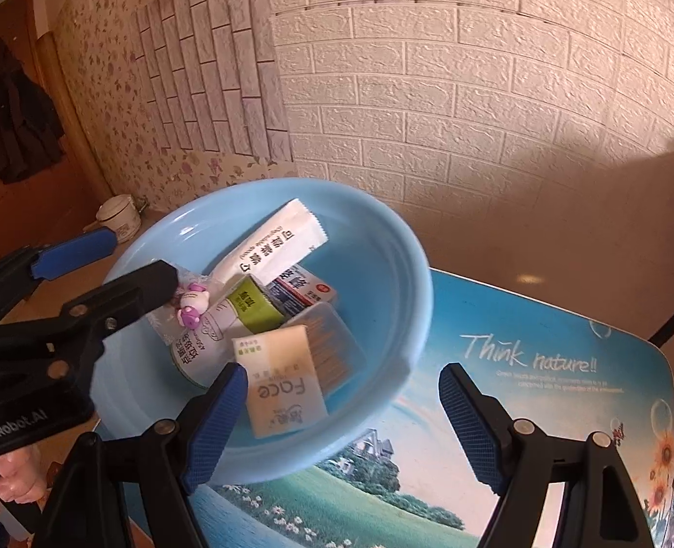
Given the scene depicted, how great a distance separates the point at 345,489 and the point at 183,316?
0.566 ft

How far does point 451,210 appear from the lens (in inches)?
24.84

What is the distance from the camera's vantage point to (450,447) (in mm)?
182

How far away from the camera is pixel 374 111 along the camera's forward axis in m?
0.55

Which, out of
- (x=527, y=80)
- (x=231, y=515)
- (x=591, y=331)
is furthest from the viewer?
(x=527, y=80)

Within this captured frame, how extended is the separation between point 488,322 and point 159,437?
27.4 centimetres

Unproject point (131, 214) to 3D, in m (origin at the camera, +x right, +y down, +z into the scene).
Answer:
(-1.131, -0.340, 1.331)

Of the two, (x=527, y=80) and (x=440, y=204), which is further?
(x=440, y=204)

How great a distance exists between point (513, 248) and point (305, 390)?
62.6 cm

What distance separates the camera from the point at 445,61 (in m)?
0.41

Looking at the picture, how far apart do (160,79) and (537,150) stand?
1.09 m

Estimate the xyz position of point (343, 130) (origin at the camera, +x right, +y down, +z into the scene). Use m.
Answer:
(0.013, -0.325, 0.622)

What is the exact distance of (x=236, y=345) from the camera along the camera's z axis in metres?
0.17

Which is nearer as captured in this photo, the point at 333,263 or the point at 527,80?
the point at 333,263

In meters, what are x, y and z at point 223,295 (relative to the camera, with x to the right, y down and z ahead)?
(-0.089, 0.017, 0.222)

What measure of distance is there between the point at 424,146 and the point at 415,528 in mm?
617

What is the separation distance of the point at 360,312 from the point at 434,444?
0.399ft

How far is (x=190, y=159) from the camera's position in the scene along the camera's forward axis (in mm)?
948

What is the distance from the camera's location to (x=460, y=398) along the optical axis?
8.8cm

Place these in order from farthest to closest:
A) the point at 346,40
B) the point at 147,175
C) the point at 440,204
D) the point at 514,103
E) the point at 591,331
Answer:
the point at 147,175
the point at 440,204
the point at 346,40
the point at 514,103
the point at 591,331

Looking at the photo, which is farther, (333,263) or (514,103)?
(514,103)

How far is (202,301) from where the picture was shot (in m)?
0.21

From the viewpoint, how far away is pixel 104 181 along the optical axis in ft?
4.81
